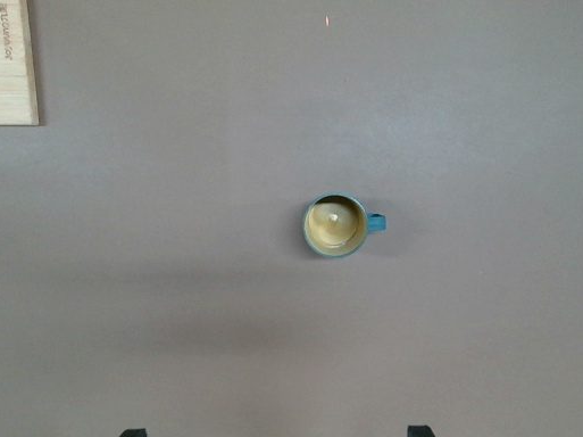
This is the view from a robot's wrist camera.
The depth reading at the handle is 24.2 inches.
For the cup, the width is 3.6 inches.
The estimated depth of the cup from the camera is 24.9 inches.
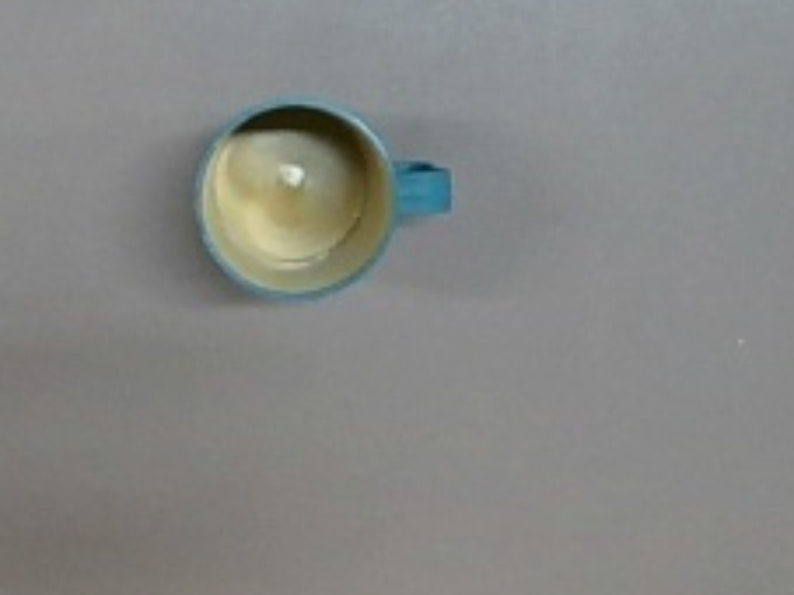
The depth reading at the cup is 24.9 inches.
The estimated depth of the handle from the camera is 24.2 inches.
